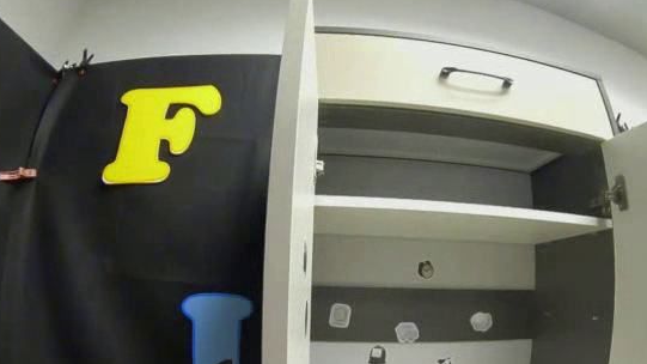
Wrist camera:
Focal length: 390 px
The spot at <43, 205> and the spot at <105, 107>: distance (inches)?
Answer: 12.7 inches
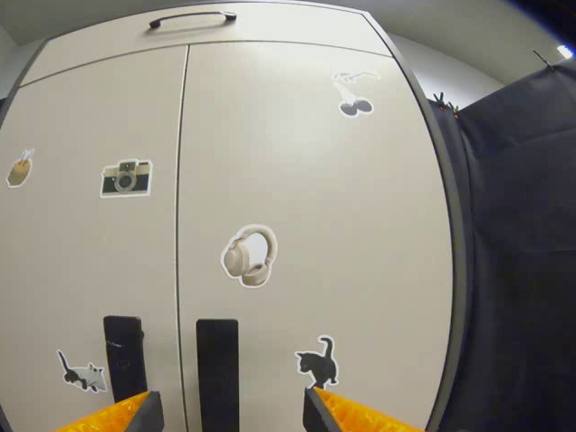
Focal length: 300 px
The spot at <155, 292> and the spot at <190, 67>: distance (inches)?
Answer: 10.6 inches
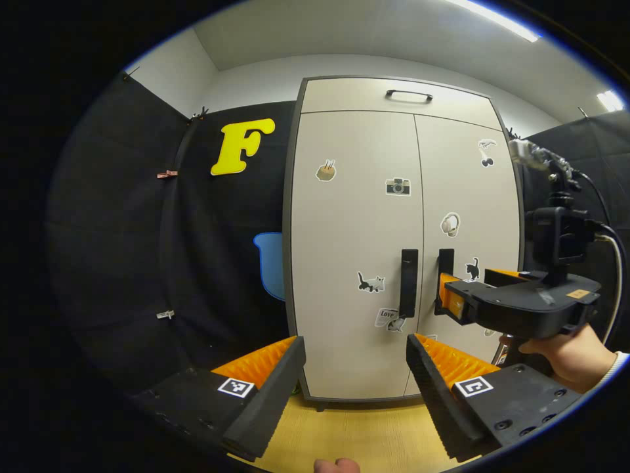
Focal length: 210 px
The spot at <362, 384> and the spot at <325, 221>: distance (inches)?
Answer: 17.7 inches
